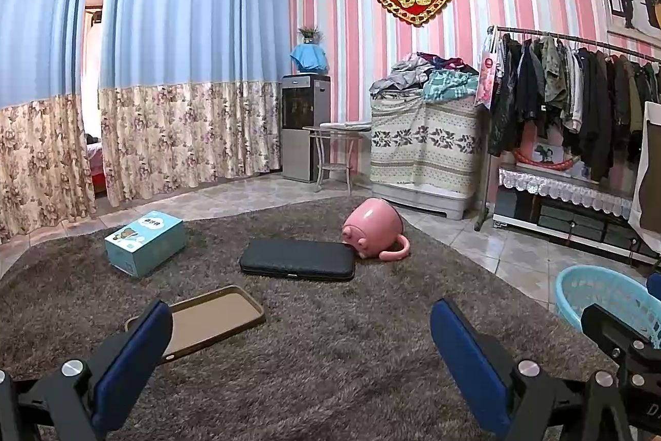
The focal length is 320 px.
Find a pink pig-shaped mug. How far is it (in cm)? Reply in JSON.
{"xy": [374, 226], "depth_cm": 43.9}
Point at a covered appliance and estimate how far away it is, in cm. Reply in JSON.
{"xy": [427, 144], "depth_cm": 197.8}
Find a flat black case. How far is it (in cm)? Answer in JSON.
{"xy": [297, 260], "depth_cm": 42.4}
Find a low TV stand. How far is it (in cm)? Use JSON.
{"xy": [565, 206], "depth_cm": 148.9}
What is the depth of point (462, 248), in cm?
159.0
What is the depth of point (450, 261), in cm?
42.2
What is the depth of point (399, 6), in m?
2.21
